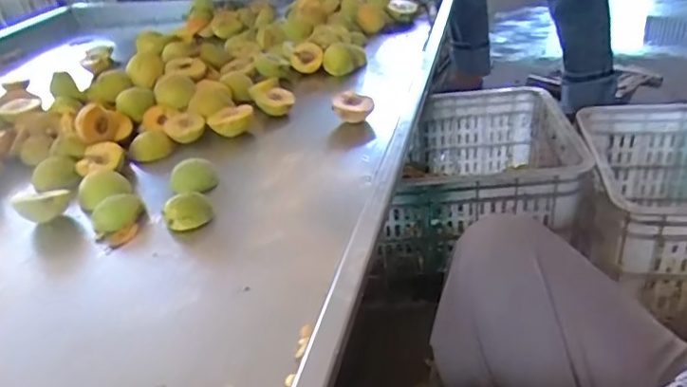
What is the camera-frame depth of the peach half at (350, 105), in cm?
80.8
